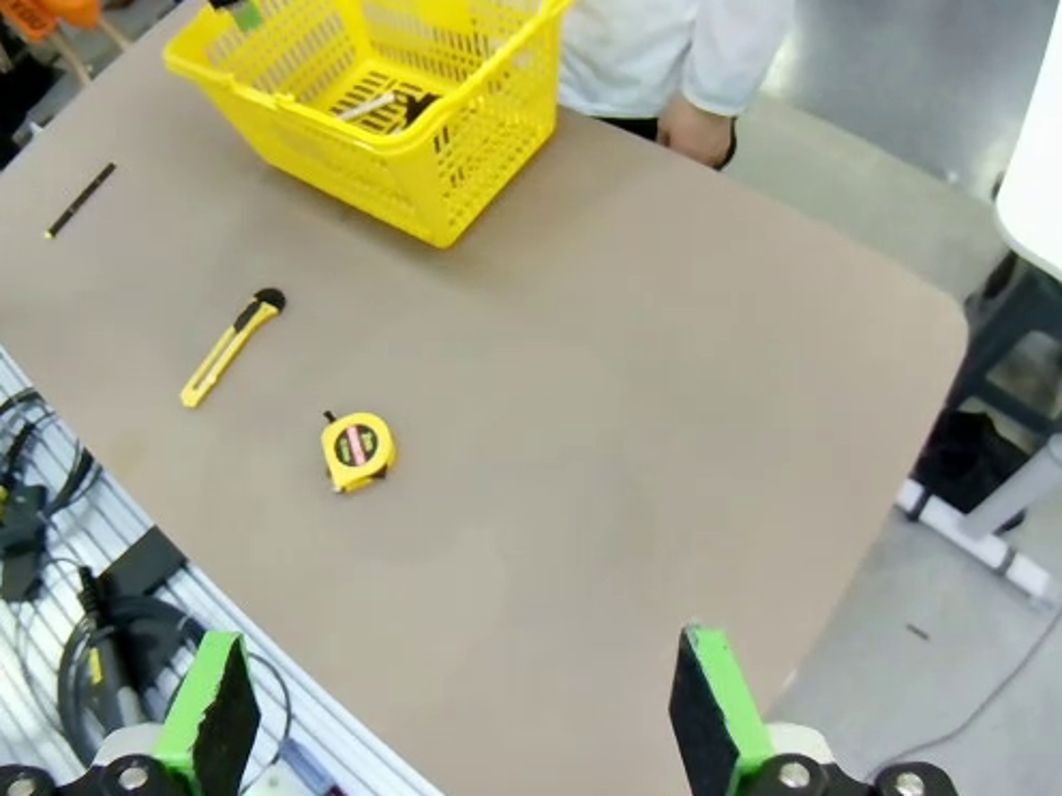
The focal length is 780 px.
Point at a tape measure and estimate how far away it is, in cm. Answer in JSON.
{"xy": [354, 446], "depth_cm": 64.6}
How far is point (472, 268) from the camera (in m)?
0.724
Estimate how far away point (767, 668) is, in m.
0.522
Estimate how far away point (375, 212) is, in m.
0.756
